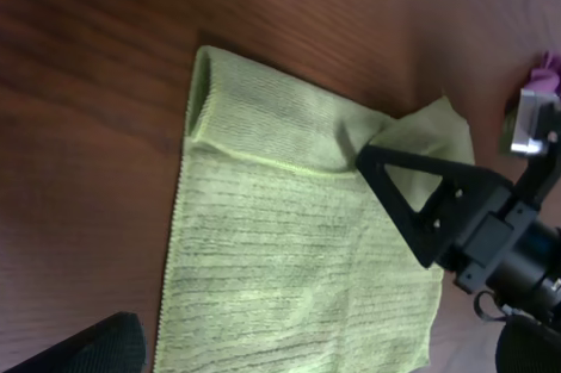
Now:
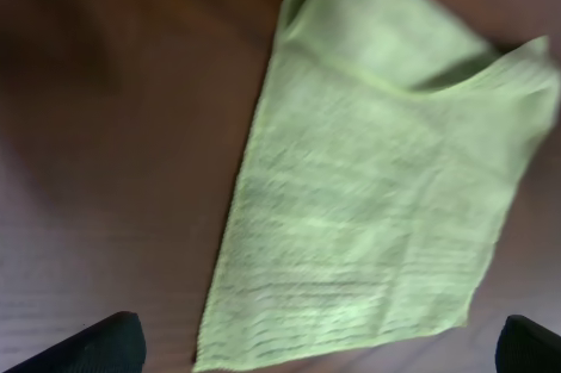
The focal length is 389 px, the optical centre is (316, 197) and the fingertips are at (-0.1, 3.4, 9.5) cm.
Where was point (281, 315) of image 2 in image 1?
out of view
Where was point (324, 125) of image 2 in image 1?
[242, 209]
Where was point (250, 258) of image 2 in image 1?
[187, 340]
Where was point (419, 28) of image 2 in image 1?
[316, 114]
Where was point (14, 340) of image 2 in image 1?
out of view
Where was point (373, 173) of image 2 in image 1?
[299, 241]
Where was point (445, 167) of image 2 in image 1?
[373, 221]
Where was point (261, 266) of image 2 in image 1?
[200, 346]
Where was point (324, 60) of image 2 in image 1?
[231, 154]
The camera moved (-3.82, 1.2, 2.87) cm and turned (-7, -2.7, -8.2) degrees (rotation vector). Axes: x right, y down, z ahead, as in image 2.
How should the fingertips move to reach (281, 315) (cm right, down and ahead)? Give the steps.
In image 1: out of view, so can't triangulate
Depth ~ 23.9 cm
Right of the camera = (x - centre x) * depth / focal length = (281 - 316) * 23.9 / 389 = -2.2 cm
Down from the camera = (y - centre y) * depth / focal length = (315 - 197) * 23.9 / 389 = 7.2 cm
Offset = (right, down, depth) - fingertips = (-2.2, 7.2, 23.9) - (-0.1, 3.4, 9.5) = (-2.1, 3.8, 14.4) cm
Is that point where the fingertips would close? no
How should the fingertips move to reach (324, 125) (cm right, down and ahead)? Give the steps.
In image 1: (242, 209)
Lens distortion: small
Without the rotation = (242, 209) rotated by (7, 2.7, 8.2) degrees = (263, 152)
Disparity in x = 263 - 324 = -61 px
Pixels from centre = 263 - 316 = -53 px
Depth = (focal length * move right - pixels from centre * move ahead) / disparity = (389 * (-3.82) - (-53) * 2.87) / (-61) = (-1485.98 - (-152.11)) / (-61) = -1333.87 / (-61) = 21.9 cm
Right of the camera = (x - centre x) * depth / focal length = (324 - 316) * 21.9 / 389 = 0.5 cm
Down from the camera = (y - centre y) * depth / focal length = (125 - 197) * 21.9 / 389 = -4.1 cm
Offset = (right, down, depth) - fingertips = (0.5, -4.1, 21.9) - (-0.1, 3.4, 9.5) = (0.6, -7.5, 12.4) cm
Is that point where the fingertips would close? no
